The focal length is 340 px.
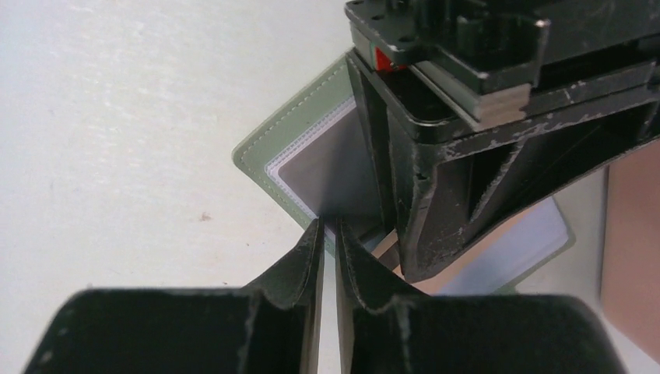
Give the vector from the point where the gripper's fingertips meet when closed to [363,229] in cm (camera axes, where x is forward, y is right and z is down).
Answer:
(1.1, 1.6, 0.3)

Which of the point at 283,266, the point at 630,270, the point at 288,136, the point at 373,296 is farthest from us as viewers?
the point at 630,270

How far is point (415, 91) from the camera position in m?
0.075

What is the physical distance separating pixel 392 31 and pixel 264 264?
4.78 inches

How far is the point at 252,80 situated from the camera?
12.9 cm

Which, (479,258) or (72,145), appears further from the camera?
(479,258)

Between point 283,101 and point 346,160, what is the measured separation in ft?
0.120

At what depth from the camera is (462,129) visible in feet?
0.219

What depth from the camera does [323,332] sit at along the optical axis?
0.607 ft

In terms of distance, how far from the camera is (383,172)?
129 millimetres

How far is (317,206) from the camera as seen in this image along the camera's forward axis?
15.3 centimetres

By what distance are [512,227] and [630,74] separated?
0.412ft

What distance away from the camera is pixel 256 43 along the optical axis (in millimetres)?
124

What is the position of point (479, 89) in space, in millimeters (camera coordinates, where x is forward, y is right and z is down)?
(56, 25, -16)

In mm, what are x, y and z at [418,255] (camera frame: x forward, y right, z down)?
(116, 30, 24)

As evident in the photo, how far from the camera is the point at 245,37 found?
12.3cm

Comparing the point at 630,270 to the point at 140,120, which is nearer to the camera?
the point at 140,120

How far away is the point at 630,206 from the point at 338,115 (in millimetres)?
151

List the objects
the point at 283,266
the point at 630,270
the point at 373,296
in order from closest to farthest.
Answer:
the point at 373,296 < the point at 283,266 < the point at 630,270

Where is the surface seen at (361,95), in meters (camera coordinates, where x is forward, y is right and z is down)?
(0.116, 0.010, -0.032)

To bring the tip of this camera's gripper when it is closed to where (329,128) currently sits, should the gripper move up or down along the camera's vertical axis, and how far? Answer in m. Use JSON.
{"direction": "up", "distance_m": 0.041}

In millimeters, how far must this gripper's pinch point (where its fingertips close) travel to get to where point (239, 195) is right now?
41

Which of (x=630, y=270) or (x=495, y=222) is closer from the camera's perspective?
(x=495, y=222)

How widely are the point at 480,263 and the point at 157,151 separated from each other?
167 millimetres

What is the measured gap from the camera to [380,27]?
78 mm

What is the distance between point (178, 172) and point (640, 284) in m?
0.233

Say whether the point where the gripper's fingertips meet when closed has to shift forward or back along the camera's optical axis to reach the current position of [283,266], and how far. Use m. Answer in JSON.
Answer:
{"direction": "back", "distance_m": 0.058}
